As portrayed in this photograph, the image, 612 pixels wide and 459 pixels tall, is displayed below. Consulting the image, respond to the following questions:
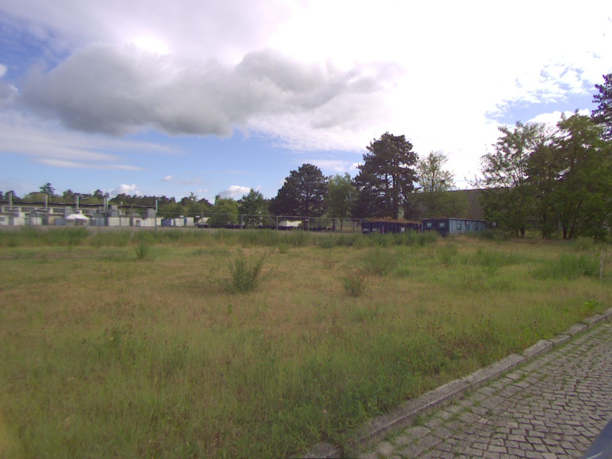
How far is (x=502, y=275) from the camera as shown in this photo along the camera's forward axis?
31.2 feet

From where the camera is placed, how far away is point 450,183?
211 ft

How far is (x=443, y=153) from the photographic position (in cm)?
6742

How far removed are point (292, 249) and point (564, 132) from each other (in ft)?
91.1

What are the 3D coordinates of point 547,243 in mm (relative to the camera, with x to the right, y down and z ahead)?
(16837, 955, 25696)

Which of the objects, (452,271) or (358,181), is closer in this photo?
(452,271)

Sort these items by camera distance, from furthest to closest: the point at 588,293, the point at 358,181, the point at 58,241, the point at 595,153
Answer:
1. the point at 358,181
2. the point at 595,153
3. the point at 58,241
4. the point at 588,293

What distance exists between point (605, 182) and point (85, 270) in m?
32.6

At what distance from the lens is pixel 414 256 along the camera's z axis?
14.8 meters

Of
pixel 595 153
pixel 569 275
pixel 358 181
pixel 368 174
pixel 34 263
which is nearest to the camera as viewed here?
pixel 569 275

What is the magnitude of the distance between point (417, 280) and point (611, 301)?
3989mm

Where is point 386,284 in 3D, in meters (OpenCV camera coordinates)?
(1.90, 1.24, 8.85)

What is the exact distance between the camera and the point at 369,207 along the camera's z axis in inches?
2836

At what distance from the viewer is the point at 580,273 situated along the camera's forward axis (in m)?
9.75

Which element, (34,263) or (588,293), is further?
(34,263)

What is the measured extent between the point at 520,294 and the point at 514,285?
90 centimetres

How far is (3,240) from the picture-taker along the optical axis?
18.7 meters

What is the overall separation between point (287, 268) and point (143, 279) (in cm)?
387

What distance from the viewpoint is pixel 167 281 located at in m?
9.07

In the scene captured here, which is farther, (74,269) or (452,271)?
(74,269)

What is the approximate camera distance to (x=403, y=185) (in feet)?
224

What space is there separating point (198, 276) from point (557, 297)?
8.10m

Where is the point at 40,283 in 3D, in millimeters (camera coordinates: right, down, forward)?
(-6074, 1189, 9018)
